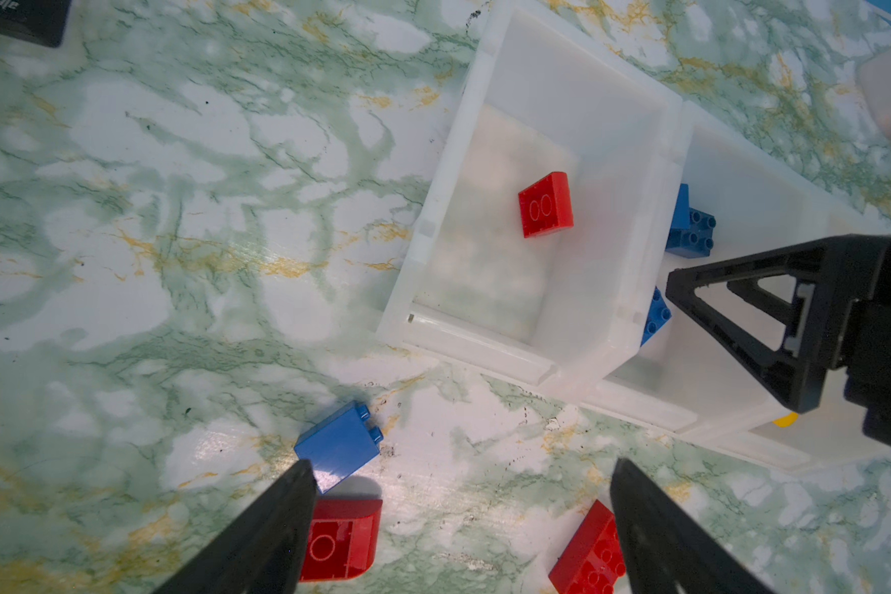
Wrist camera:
Question: Pushing the red lego @ <586, 570> over toward the blue lego @ <340, 444>: left or right, camera view?
Answer: left

Question: If the red lego @ <586, 570> were in the middle of the frame, which direction, left or right, would the camera turn to put the blue lego @ <340, 444> there instead?
Answer: left

